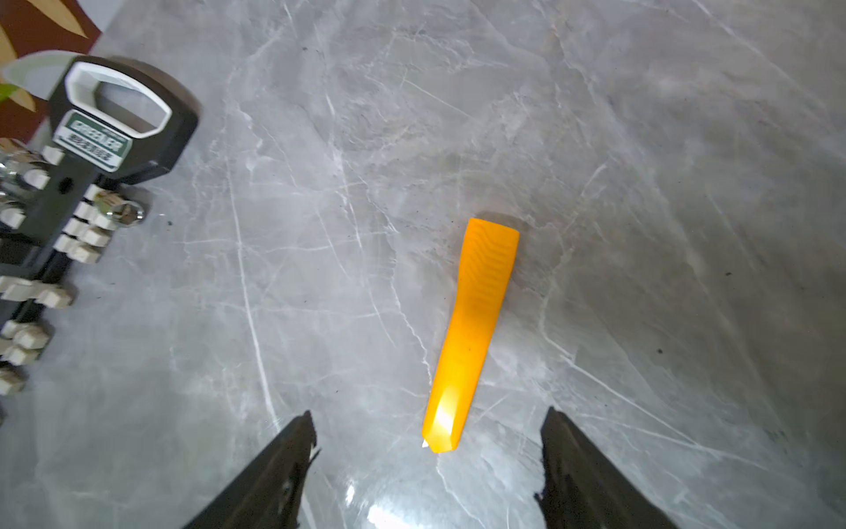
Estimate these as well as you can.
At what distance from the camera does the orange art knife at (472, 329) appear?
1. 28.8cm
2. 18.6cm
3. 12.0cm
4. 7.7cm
2.
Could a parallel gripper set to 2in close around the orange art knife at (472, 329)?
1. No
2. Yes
2.
